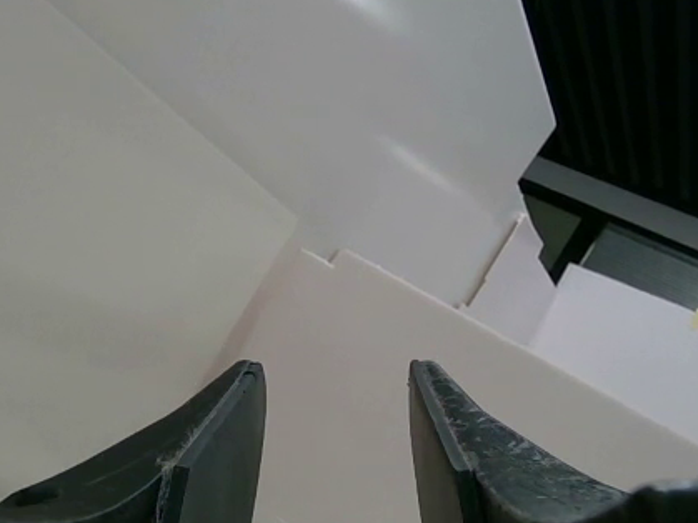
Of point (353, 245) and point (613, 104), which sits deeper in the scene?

point (613, 104)

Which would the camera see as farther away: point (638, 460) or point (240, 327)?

point (240, 327)

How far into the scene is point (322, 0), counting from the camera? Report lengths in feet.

3.0

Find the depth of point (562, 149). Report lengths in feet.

13.9

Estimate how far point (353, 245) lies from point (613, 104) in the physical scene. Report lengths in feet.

9.0

